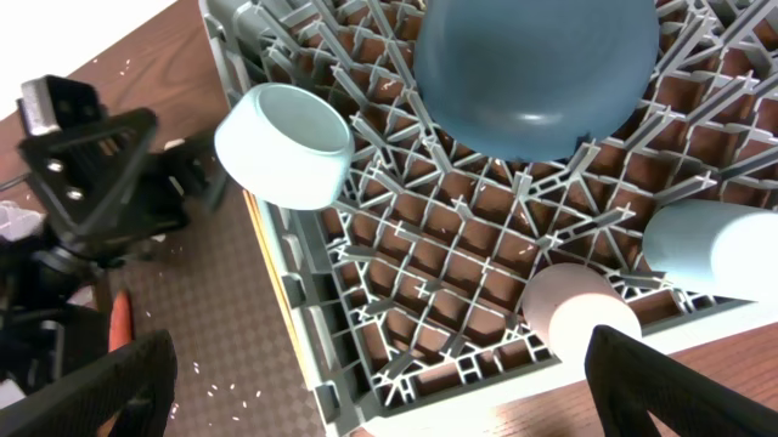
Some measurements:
What's the horizontal offset of the grey rack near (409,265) from the tool tip in this view, in metres?
0.022 metres right.
Tell me the sideways distance I'd have to cover to line up with the light blue cup near (709,238). In metres, please.
0.207 metres right.
Along the line the hand is pointing, how far ahead of the fingertips does the light blue cup near (709,238) lie, in metres?
0.151 metres.
Quick check: fingertips to the grey rack, along the approach axis, how far, in metres?
0.274 metres.
